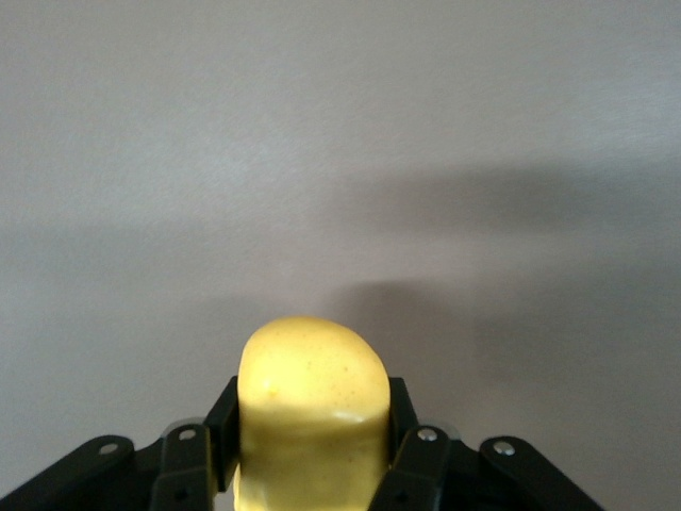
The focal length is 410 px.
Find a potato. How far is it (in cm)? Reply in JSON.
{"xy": [311, 410], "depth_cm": 12.7}
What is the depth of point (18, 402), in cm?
26.5
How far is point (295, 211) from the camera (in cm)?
21.9
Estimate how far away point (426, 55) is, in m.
0.197
